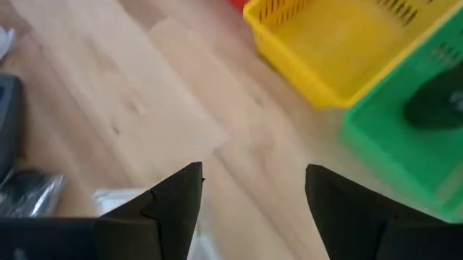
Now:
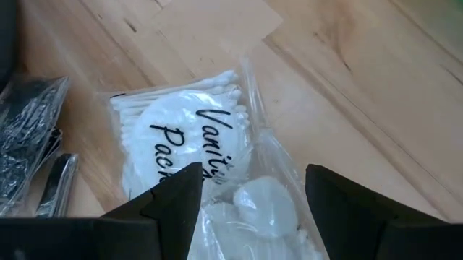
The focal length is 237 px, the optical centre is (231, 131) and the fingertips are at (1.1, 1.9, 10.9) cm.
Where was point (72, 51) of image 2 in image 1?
[67, 147]
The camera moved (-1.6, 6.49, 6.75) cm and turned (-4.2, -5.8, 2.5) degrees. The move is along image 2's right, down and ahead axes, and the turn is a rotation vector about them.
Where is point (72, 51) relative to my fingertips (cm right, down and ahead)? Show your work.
Same point in image 1: (67, 147)
Lens distortion: small
Without the rotation = (67, 147) rotated by (4.2, 5.8, -2.5) degrees = (101, 135)
Parallax in y = 135 - 51 = 84 px
Pixels from centre = 135 - 131 = 4 px
Depth = (focal length × move down - pixels from centre × move ahead) / parallax = (237 × 6.49 - 4 × 6.75) / 84 = (1538.13 - 27) / 84 = 1511.13 / 84 = 18.0 cm
Right of the camera = (x - centre x) × depth / focal length = (72 - 231) × 18.0 / 237 = -12.1 cm
Down from the camera = (y - centre y) × depth / focal length = (51 - 131) × 18.0 / 237 = -6.1 cm
From the fingertips = (right, down, depth) - fingertips = (-12.1, -6.1, 18.0) - (1.1, 1.9, 10.9) = (-13.2, -8.0, 7.1) cm
Would the fingertips close on that exact spot? no
